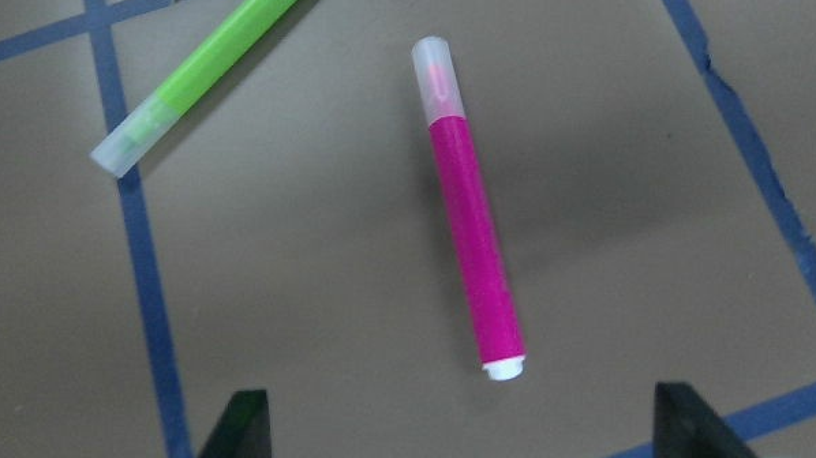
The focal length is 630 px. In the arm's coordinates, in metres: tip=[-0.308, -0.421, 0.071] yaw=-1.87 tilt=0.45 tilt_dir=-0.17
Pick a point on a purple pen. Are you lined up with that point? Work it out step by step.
Purple pen: pixel (494, 318)
Where the gripper would land: (458, 400)
Offset right in the image ≈ 0.014 m
Offset up in the image ≈ 0.026 m
Image right, in the arm's axes = (cos(yaw), sin(yaw)) = (cos(-1.87), sin(-1.87)) = (-0.295, -0.956)
Image up, in the arm's axes = (-sin(yaw), cos(yaw)) = (0.956, -0.295)
Move = offset right · image right + offset up · image up = 0.014 · (-0.295, -0.956) + 0.026 · (0.956, -0.295) = (0.021, -0.021) m
Goal = tip + move = (-0.308, -0.421) + (0.021, -0.021) = (-0.287, -0.442) m
Distance to move = √(0.021² + (-0.021)²) = 0.030 m
Lined up (within 0.02 m)? 0.030 ≥ 0.02, so no
